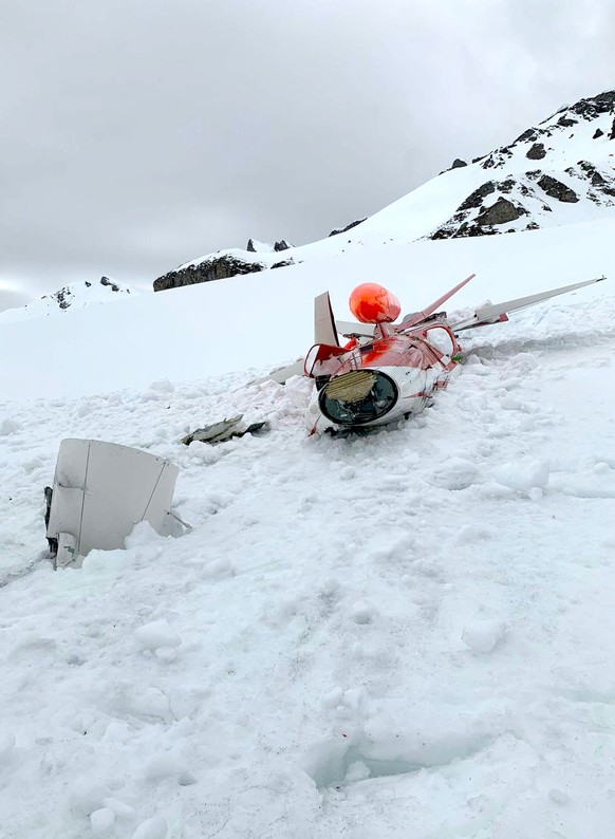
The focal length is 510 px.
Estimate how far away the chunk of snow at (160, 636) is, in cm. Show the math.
Edge pixels: (135, 636), (179, 636)
True size ~ 21.6 cm
Apparent size = 179 - 135 = 44 px
Depth = focal length * true size / apparent size = 510 * 21.6 / 44 = 250.4 cm
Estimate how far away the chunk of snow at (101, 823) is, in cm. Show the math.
Edge pixels: (103, 807), (103, 834)
True size ~ 8.7 cm
Apparent size = 834 - 807 = 27 px
Depth = focal length * true size / apparent size = 510 * 8.7 / 27 = 164.3 cm
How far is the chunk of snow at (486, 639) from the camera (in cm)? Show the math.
Edge pixels: (460, 637), (503, 637)
True size ~ 19.6 cm
Apparent size = 503 - 460 = 43 px
Depth = focal length * true size / apparent size = 510 * 19.6 / 43 = 232.5 cm
